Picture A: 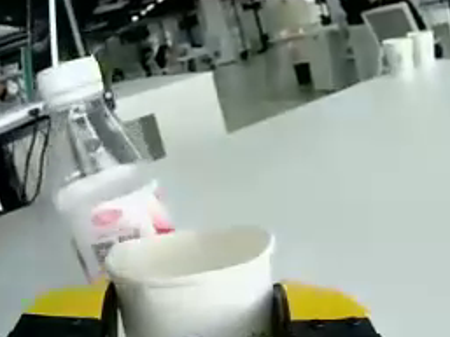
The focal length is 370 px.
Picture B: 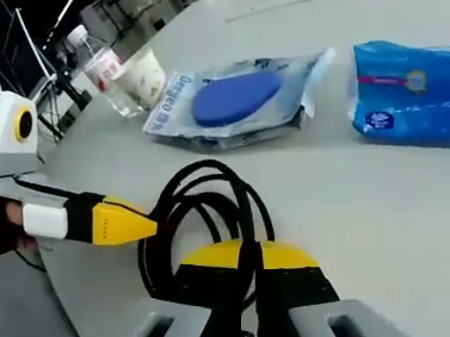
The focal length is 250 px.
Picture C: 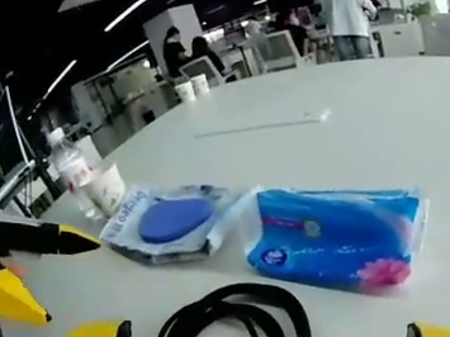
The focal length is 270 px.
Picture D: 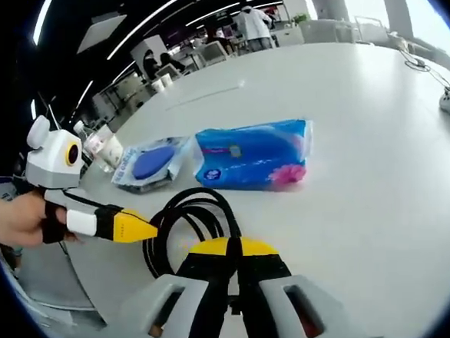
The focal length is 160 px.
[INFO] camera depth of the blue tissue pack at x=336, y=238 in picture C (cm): 18.9
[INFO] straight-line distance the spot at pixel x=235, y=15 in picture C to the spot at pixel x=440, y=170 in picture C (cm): 380.5
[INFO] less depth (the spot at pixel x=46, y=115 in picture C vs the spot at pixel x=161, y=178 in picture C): spot at pixel x=161, y=178 in picture C
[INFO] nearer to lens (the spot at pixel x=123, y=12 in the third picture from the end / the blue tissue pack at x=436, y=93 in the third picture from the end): blue tissue pack at x=436, y=93 in the third picture from the end
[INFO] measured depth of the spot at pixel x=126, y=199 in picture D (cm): 25.5
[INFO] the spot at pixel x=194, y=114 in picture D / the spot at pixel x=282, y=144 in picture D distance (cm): 27.2
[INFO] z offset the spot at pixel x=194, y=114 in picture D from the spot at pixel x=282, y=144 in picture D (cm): 21.2
